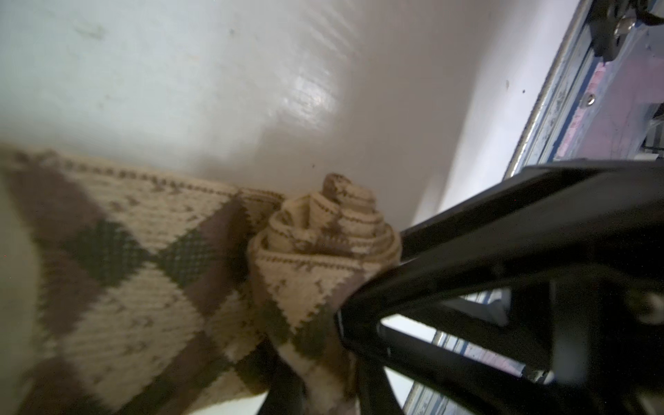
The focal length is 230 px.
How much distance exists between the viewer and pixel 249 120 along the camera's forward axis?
0.067 m

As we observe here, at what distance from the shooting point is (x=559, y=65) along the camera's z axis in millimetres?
166

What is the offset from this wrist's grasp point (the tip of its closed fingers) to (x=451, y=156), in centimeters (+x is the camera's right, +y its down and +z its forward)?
(6.8, -7.8, 3.6)

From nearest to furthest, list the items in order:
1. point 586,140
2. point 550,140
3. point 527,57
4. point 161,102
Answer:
point 161,102
point 527,57
point 550,140
point 586,140

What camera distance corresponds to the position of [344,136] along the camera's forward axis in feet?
0.286

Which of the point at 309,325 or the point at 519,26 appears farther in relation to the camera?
the point at 519,26

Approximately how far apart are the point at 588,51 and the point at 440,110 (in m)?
0.185

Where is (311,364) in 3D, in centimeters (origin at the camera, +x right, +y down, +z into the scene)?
(-0.6, 4.0, 6.3)

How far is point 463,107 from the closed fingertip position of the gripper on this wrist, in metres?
0.126

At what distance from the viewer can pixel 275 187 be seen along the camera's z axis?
79mm

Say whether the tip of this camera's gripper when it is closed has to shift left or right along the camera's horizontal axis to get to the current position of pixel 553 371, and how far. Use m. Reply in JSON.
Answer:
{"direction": "right", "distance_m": 0.059}

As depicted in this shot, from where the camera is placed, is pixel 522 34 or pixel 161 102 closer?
pixel 161 102

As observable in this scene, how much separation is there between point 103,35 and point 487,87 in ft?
0.521

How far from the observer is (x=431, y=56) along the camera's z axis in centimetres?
9.9

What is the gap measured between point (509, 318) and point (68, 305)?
12.8 centimetres

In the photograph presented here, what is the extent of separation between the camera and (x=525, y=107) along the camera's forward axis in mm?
161

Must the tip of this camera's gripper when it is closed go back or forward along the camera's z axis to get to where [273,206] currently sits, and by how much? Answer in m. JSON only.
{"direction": "back", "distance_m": 0.018}

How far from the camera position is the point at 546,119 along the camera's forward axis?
183 millimetres

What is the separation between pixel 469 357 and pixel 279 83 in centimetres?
9.4

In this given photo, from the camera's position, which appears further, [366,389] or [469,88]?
[469,88]

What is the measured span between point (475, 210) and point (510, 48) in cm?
11.1

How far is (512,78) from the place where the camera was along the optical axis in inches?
5.50

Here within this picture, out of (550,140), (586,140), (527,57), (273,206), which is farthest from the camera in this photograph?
(586,140)

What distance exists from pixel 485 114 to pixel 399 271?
0.121 metres

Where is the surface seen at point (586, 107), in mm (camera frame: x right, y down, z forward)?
(233, -86, 211)

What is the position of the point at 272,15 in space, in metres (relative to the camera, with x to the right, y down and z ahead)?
(-0.016, -0.048, 0.062)

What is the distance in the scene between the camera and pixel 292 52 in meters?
0.068
